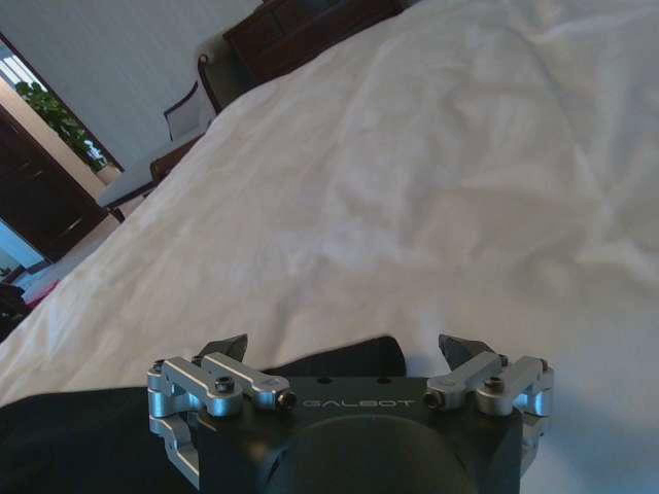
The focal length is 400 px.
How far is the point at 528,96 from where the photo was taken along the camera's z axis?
399 millimetres

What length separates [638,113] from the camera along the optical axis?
29.5cm

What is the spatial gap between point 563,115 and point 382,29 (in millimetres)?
930

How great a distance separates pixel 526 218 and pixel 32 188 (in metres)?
5.212

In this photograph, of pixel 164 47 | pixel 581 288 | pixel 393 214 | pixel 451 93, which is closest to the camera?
pixel 581 288

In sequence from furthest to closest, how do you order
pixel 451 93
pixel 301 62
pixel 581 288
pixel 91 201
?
pixel 91 201 > pixel 301 62 > pixel 451 93 > pixel 581 288

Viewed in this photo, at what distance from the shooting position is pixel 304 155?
0.603 metres

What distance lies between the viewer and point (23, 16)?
3.474 metres

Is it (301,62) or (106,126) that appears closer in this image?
(301,62)

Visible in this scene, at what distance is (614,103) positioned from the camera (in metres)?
0.320

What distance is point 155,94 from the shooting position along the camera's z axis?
368.9 cm

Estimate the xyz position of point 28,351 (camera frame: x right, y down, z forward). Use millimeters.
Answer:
(-449, 152, 605)

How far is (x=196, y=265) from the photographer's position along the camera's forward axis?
512 mm

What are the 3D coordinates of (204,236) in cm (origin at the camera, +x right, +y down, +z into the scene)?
(-17.0, -2.1, 56.9)

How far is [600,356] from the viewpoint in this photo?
0.178 metres

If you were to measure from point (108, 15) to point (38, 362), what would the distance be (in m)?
3.777

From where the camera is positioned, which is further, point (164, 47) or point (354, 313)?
point (164, 47)

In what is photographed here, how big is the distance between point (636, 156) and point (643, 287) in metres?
0.126

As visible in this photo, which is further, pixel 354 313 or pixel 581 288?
pixel 354 313

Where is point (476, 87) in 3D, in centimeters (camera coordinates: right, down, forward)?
(17.8, -19.3, 47.2)

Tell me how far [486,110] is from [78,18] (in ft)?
13.622

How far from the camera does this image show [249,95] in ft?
4.672

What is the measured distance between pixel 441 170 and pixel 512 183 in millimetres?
80
